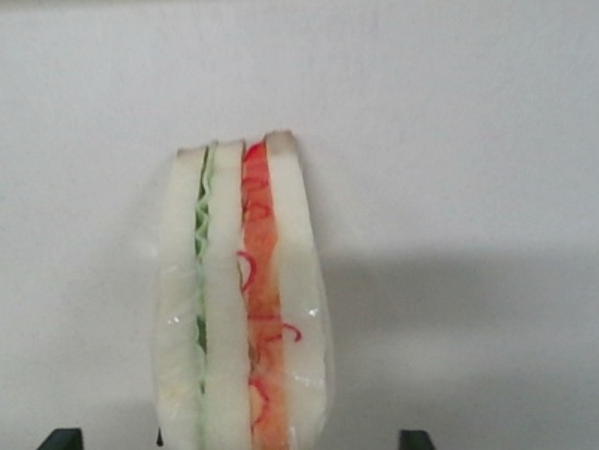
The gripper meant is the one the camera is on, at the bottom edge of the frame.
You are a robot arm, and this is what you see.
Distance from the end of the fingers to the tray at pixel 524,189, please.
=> ~148 mm
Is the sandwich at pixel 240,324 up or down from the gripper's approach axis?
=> up
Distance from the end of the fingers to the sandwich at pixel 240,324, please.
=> ~33 mm
